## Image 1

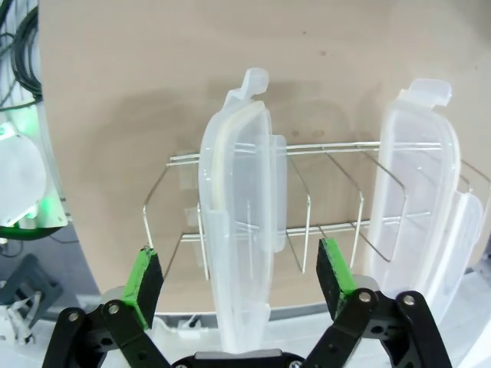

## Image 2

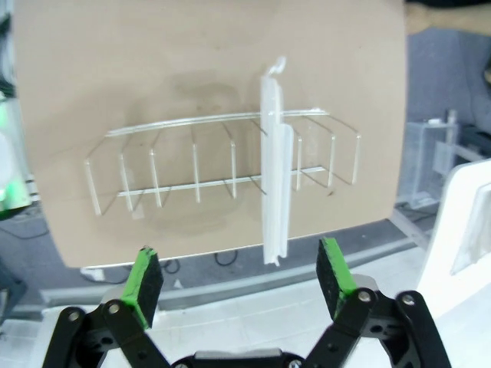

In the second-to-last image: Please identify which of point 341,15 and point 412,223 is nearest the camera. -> Point 412,223 is nearer.
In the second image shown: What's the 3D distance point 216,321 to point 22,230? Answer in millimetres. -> approx 1233 mm
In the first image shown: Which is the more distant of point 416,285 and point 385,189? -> I'd go with point 385,189.
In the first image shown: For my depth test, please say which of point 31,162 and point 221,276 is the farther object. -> It's point 31,162.
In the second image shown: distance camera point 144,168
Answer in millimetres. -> The depth is 363 mm.
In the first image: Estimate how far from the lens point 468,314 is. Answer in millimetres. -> 1180 mm from the camera.
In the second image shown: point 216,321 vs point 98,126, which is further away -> Point 216,321 lies farther out.
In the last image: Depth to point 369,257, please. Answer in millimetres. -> 1761 mm from the camera.
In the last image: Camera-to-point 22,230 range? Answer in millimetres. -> The depth is 1218 mm.
